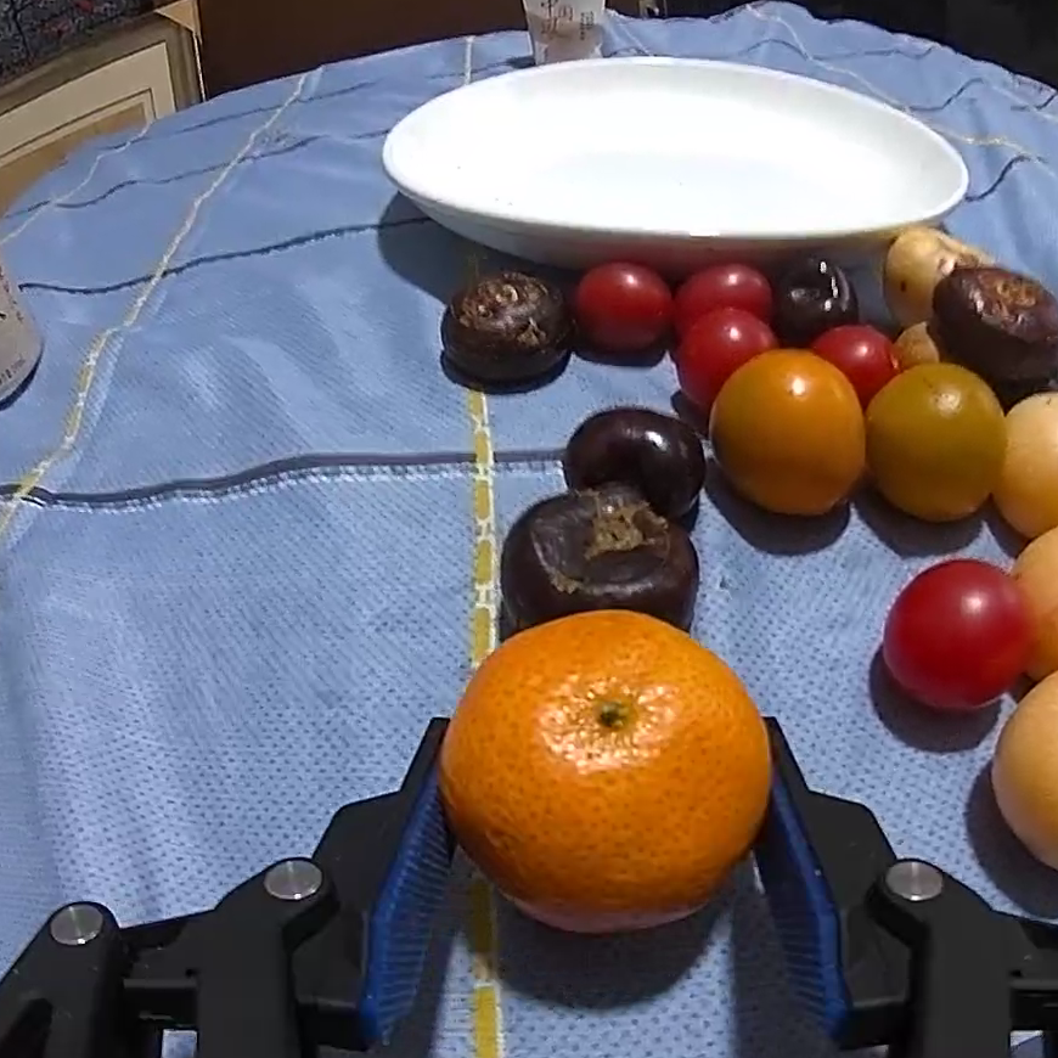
Reading the photo row by row from the bottom, which of the orange near (601, 771) or the dark brown fruit near (642, 448) would you reach first? -> the orange
In a depth map coloured red for near and blue for far, would the orange near (601, 771) be redder than the dark brown fruit near (642, 448)? -> yes
